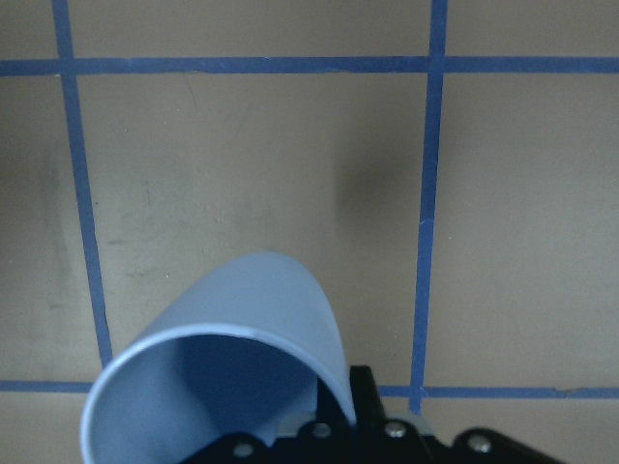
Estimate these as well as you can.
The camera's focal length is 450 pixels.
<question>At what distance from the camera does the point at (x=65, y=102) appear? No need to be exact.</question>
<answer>Close to 30 cm.</answer>
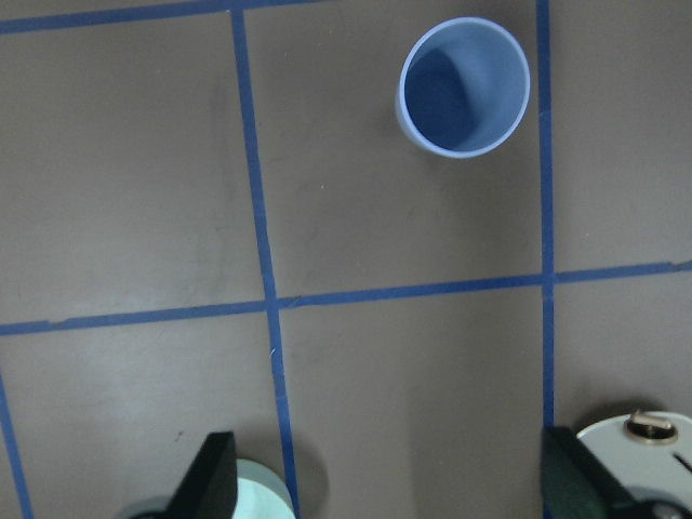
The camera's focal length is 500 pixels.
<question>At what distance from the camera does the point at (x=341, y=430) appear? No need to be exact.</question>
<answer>Close to 45 cm.</answer>
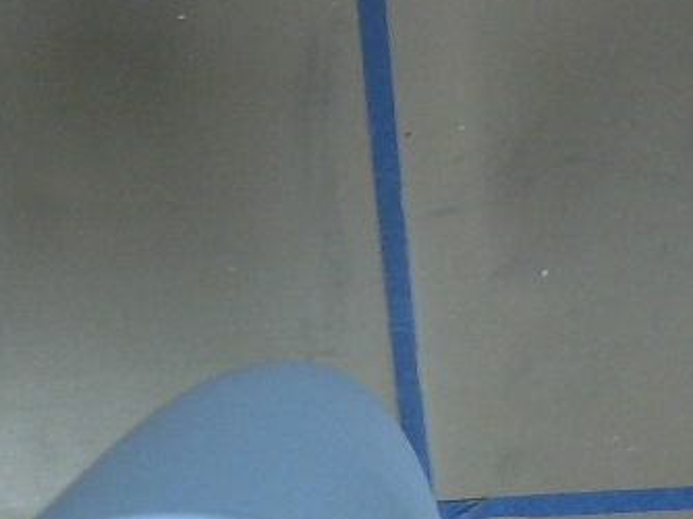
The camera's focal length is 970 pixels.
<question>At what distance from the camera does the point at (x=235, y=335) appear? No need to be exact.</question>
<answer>Close to 37 cm.</answer>
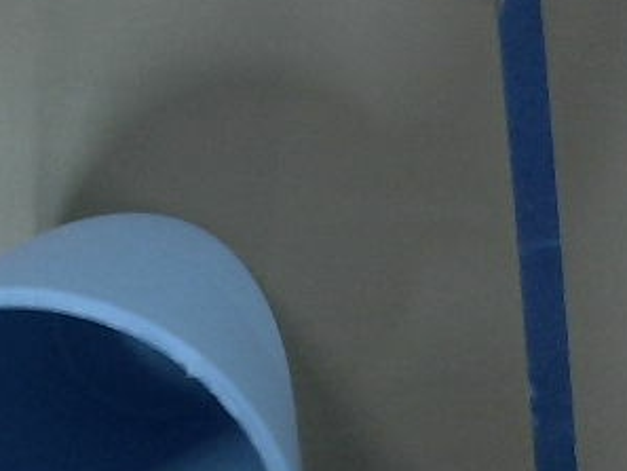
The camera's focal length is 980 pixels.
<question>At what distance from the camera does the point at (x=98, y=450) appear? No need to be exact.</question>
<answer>Close to 23 cm.</answer>
